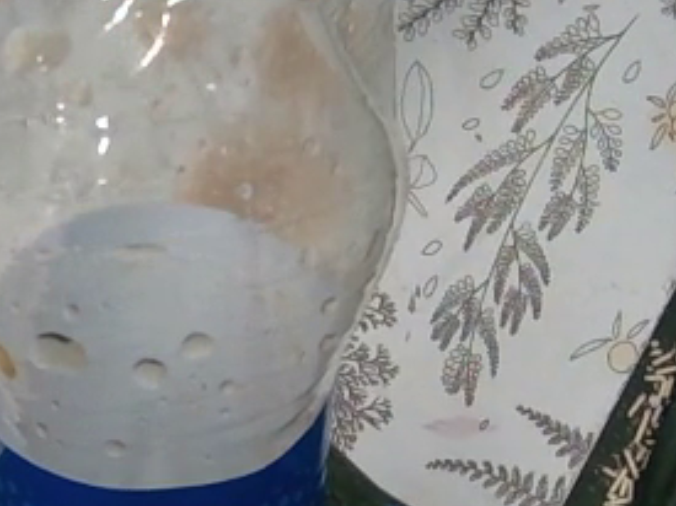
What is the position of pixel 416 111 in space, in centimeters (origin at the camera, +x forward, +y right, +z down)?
(26.7, 2.0, -3.7)

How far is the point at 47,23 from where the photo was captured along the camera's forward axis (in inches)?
2.72

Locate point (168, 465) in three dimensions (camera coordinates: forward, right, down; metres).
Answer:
(0.077, -0.014, 0.017)

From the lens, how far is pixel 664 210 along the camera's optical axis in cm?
27.4

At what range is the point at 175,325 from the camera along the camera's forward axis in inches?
2.86

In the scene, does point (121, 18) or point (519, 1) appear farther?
point (519, 1)

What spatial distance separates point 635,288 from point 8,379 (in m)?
0.221

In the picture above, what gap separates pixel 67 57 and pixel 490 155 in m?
0.209

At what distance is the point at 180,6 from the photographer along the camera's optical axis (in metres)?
0.069

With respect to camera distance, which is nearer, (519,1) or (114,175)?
(114,175)

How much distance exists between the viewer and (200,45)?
69 millimetres

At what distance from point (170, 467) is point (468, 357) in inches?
7.64

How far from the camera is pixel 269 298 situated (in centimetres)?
7.5

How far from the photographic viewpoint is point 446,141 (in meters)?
0.268

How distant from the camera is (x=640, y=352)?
10.71 inches

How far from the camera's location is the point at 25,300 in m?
0.073

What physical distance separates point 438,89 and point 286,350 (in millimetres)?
199

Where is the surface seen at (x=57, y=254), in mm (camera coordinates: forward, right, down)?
(71, -21, 0)
